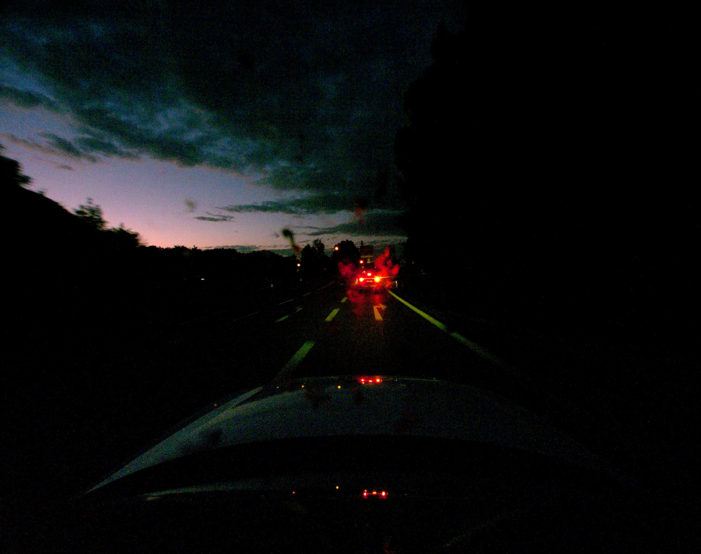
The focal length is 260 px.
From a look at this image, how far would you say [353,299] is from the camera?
16539 mm

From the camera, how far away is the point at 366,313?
10693 mm

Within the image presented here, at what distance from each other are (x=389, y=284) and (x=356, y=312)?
22711mm

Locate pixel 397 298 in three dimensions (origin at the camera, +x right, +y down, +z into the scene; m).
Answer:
(2.71, 1.46, 16.95)

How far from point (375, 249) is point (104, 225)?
125 ft

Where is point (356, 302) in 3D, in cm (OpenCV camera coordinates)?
(3, 151, 1506)

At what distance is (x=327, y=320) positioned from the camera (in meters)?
9.00

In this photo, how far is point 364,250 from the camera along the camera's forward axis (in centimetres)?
4988

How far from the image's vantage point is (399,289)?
25110 millimetres

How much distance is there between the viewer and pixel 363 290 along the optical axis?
23638 mm

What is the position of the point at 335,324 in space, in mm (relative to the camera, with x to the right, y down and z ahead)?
(-621, 1540, 8302)

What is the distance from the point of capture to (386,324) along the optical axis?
27.0 feet

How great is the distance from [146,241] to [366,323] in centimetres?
3958

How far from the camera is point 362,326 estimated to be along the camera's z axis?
7994mm

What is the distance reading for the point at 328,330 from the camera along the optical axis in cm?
748
